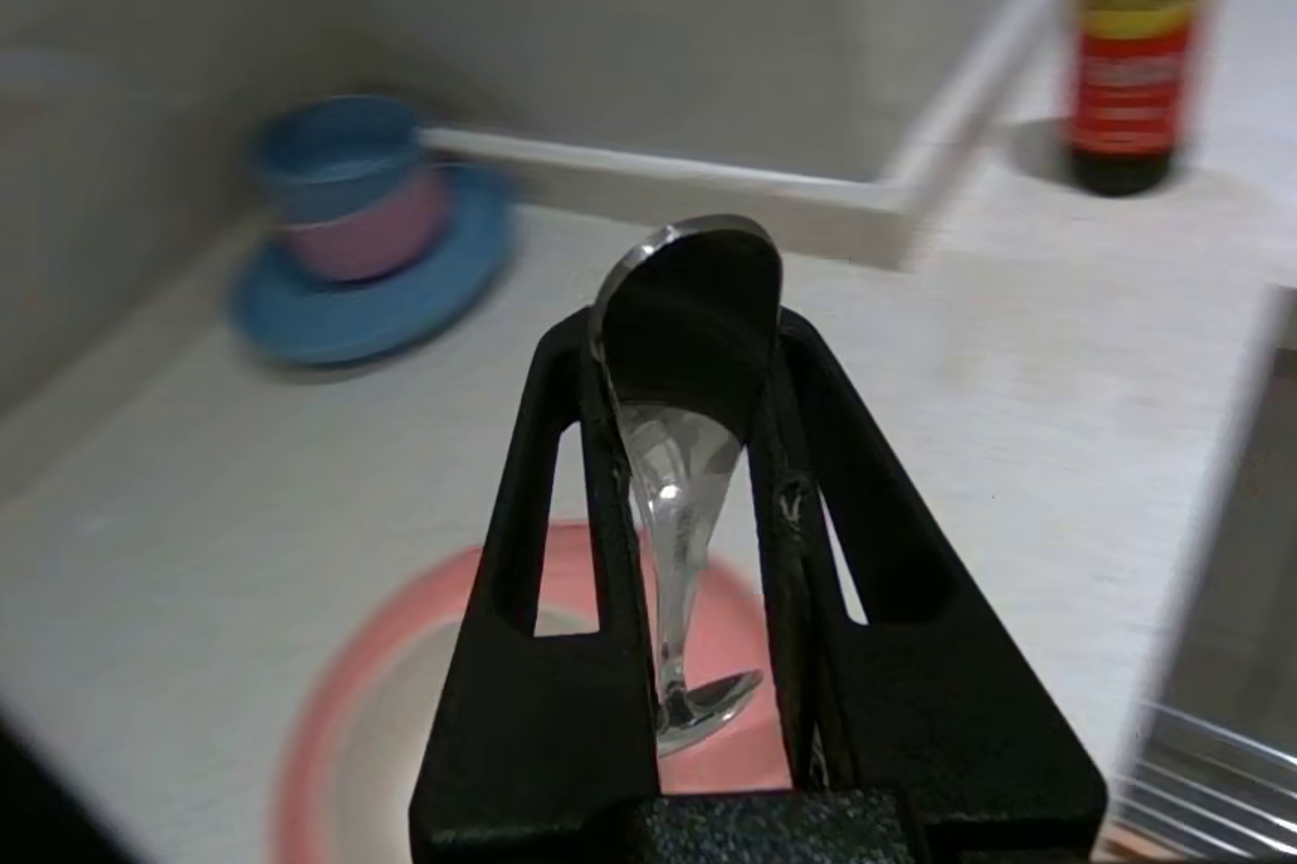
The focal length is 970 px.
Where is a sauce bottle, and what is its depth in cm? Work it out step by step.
Pixel: (1132, 9)
Edges: (1080, 7), (1199, 15)
Apparent span = √((1199 − 1080)² + (15 − 7)²) = 119 px
True span ≈ 5.3 cm
Depth = focal length × true span / apparent span = 970 × 5.3 / 119 = 43.2 cm
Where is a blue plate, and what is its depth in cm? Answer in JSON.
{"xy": [372, 293], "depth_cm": 64.2}
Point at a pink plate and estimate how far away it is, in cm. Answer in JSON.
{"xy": [372, 697], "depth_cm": 40.0}
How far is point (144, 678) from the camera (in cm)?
46.1
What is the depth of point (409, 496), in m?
0.504
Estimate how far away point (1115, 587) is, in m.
0.370
